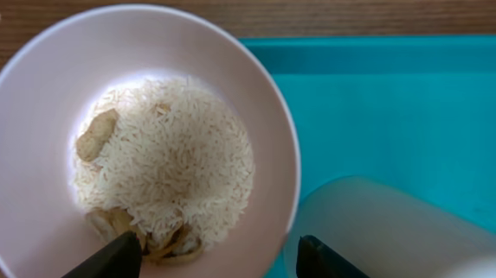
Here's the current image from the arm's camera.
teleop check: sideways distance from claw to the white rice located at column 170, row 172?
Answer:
For the white rice located at column 170, row 172: 0.024 m left.
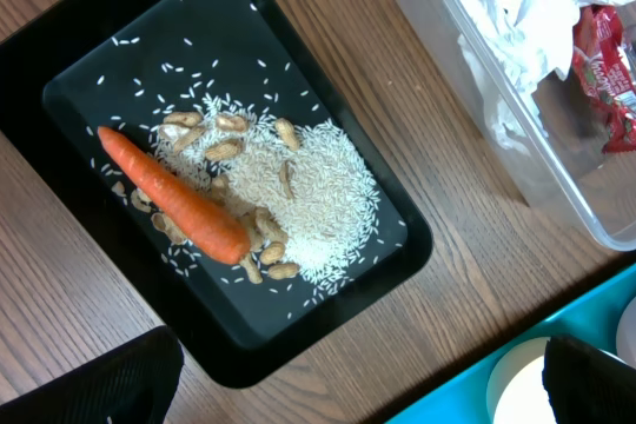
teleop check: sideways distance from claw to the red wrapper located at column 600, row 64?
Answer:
For the red wrapper located at column 600, row 64: 0.157 m right.
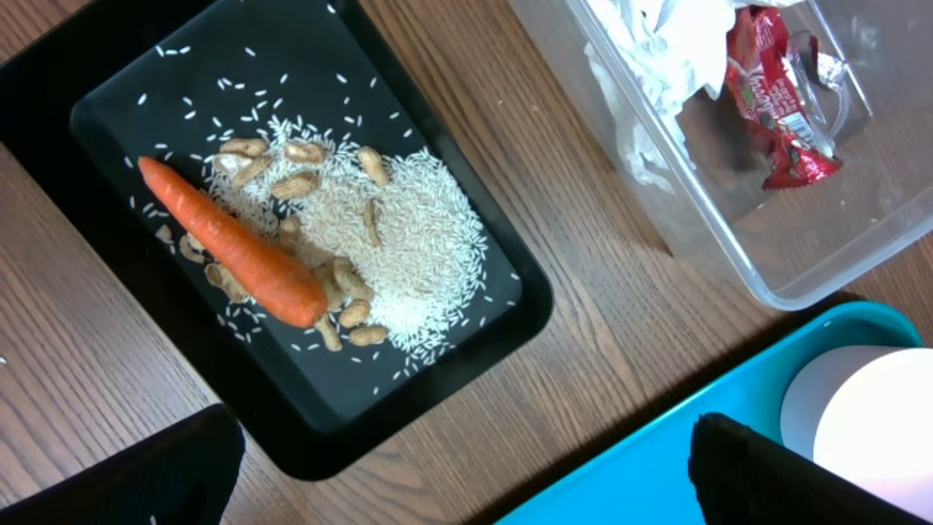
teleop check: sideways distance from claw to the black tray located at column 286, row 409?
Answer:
For the black tray located at column 286, row 409: 0.117 m left.
